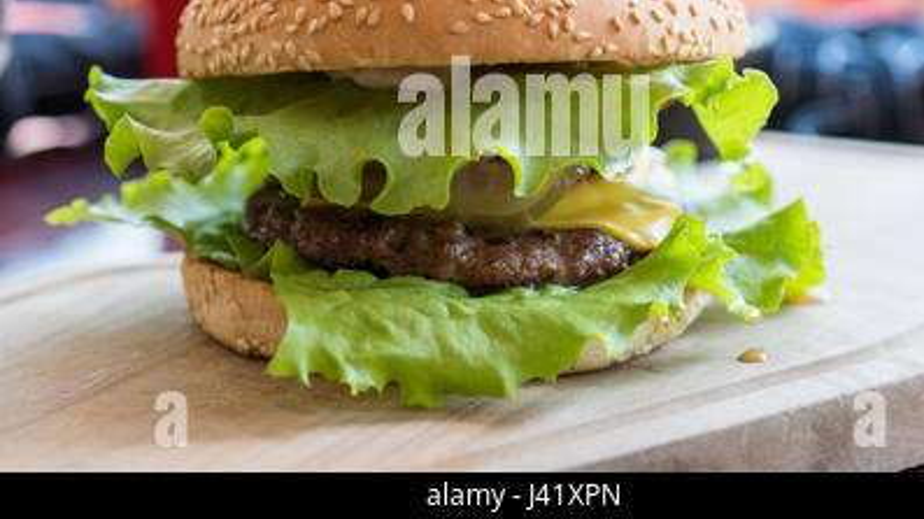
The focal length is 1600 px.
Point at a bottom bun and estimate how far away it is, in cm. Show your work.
Pixel: (266, 320)
Opposite edges: (192, 306), (685, 329)
Apparent size = √((685 − 192)² + (329 − 306)²) = 494 px
True size ≈ 10.0 cm
Distance from the camera = focal length × true size / apparent size = 1600 × 10.0 / 494 = 32.4 cm
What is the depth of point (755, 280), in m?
0.34
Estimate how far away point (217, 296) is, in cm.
32.7
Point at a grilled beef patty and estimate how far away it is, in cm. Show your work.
Pixel: (436, 247)
Opposite edges: (250, 224), (627, 266)
Apparent size = √((627 − 250)² + (266 − 224)²) = 379 px
True size ≈ 7.6 cm
Distance from the camera = focal length × true size / apparent size = 1600 × 7.6 / 379 = 32.1 cm
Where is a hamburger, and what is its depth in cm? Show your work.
Pixel: (455, 161)
Opposite edges: (105, 147), (804, 210)
Apparent size = √((804 − 105)² + (210 − 147)²) = 702 px
True size ≈ 13.8 cm
Distance from the camera = focal length × true size / apparent size = 1600 × 13.8 / 702 = 31.5 cm
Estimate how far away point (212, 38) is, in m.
0.32
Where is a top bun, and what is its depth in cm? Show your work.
Pixel: (452, 8)
Opposite edges: (182, 12), (741, 3)
Apparent size = √((741 − 182)² + (12 − 3)²) = 559 px
True size ≈ 10.8 cm
Distance from the camera = focal length × true size / apparent size = 1600 × 10.8 / 559 = 30.9 cm
